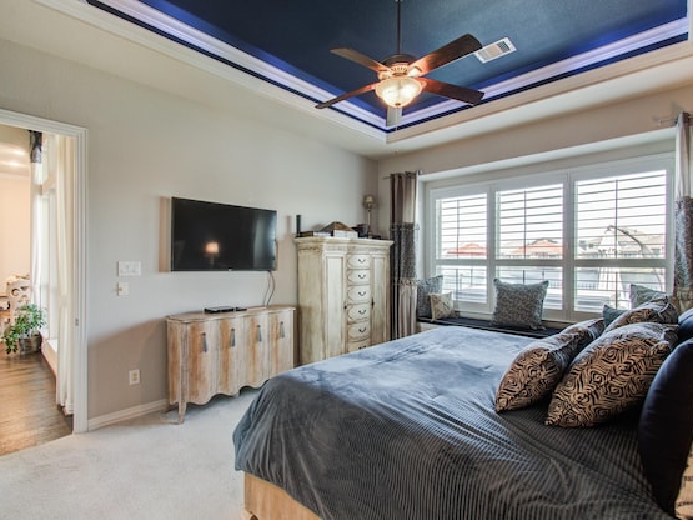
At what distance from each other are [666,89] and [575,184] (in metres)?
1.05

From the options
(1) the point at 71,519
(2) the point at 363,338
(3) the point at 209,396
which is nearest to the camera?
(1) the point at 71,519

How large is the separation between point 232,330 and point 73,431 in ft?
4.30

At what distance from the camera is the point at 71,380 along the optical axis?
2.87 metres

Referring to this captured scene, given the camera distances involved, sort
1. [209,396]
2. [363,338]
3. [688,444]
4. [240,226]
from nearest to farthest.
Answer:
[688,444] → [209,396] → [240,226] → [363,338]

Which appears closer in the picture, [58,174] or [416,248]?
[58,174]

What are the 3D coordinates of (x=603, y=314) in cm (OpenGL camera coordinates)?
(224, -47, -327)

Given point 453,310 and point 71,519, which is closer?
point 71,519

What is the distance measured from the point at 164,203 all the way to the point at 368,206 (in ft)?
8.62

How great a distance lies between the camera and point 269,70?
310 cm

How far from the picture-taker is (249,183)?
145 inches

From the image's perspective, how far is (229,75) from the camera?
285 cm

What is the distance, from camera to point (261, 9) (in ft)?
8.20

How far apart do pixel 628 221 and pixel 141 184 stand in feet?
14.5

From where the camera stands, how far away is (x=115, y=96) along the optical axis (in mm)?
2837

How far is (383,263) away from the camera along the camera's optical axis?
15.1ft

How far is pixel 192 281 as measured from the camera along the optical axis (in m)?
3.26

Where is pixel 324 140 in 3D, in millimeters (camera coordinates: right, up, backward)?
(-266, 1399, -4319)

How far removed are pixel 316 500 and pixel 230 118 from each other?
10.8 ft

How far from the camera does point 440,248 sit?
4.90 meters

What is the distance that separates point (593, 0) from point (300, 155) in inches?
110

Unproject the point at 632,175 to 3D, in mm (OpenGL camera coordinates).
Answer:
(2711, 801, -3562)

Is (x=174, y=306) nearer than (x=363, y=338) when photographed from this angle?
Yes
